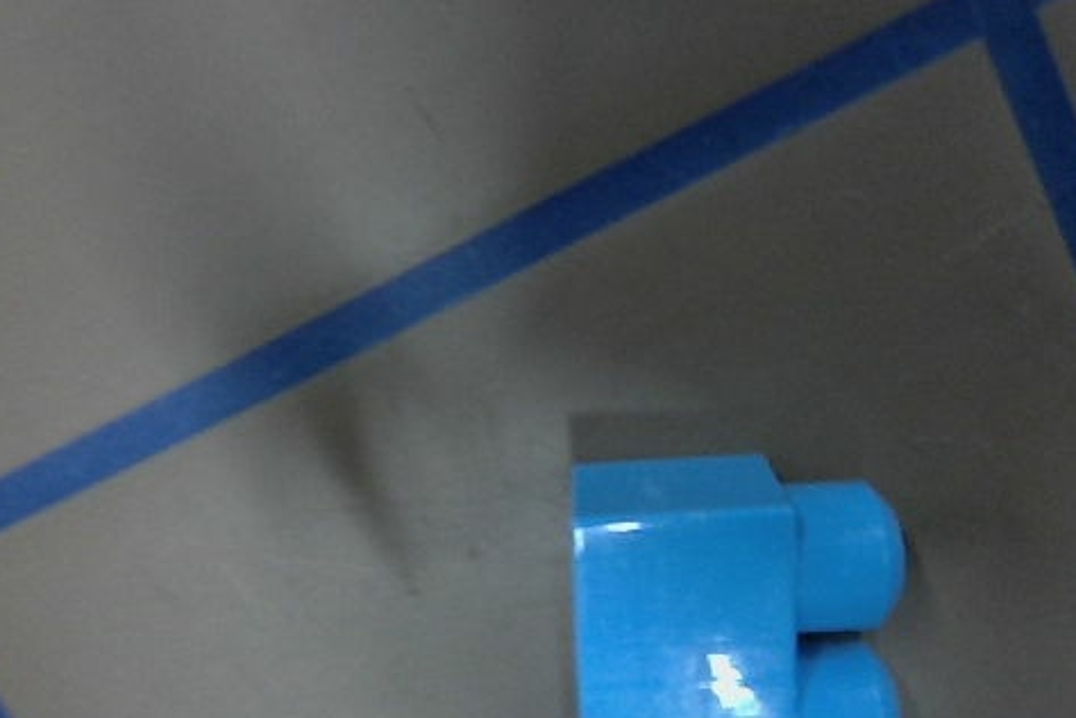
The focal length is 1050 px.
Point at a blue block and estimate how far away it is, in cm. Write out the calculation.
Location: (707, 562)
Edges: (579, 691), (893, 691)
Size in pixels = 893 - 579 = 314 px
Real size ≈ 5.7 cm
Distance from the camera = focal length · real size / size in pixels = 1050 · 5.7 / 314 = 19.1 cm
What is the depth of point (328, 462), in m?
0.20
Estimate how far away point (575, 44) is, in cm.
18.3
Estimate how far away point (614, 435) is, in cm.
20.0
